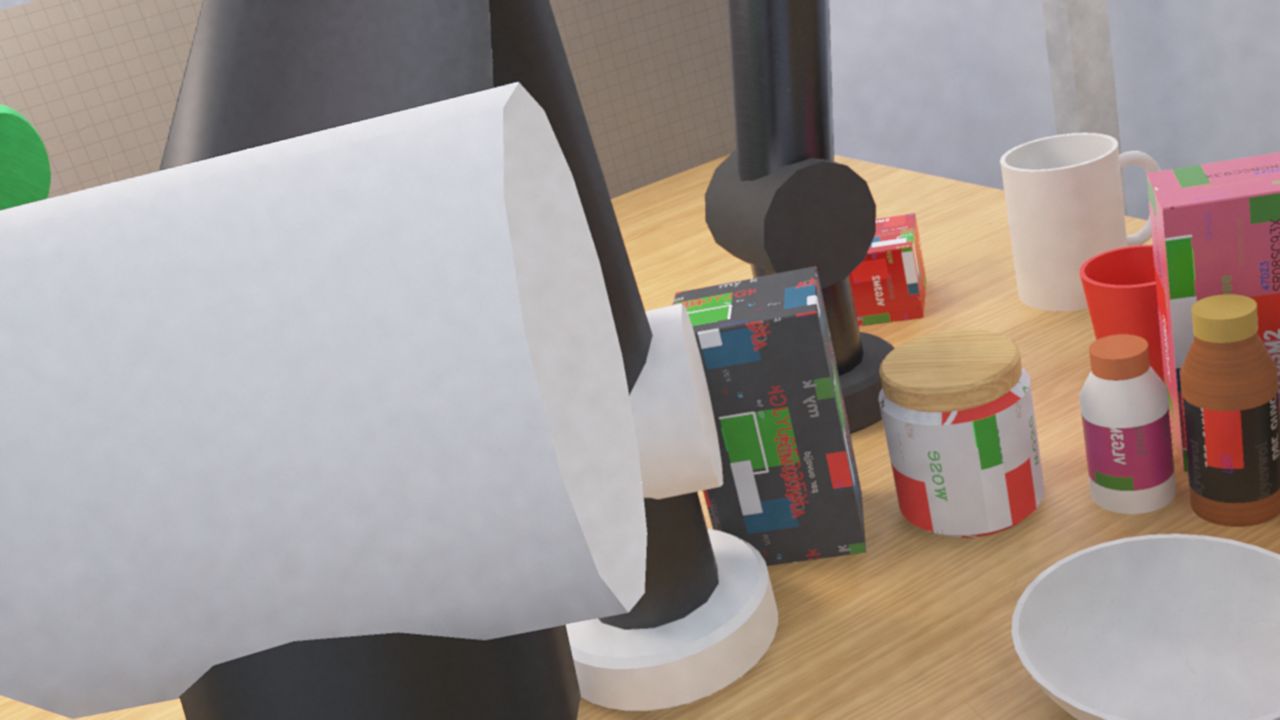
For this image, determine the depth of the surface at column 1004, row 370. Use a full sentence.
Measured from the camera, the surface at column 1004, row 370 is 0.671 metres away.
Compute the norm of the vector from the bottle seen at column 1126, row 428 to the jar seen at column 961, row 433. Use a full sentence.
The direct distance between the bottle seen at column 1126, row 428 and the jar seen at column 961, row 433 works out to 0.088 metres.
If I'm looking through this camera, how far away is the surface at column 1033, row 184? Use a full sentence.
The camera sees the surface at column 1033, row 184 at a depth of 0.908 metres.
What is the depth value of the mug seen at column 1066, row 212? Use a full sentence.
Relative to the camera, the mug seen at column 1066, row 212 sits at a depth of 0.906 metres.
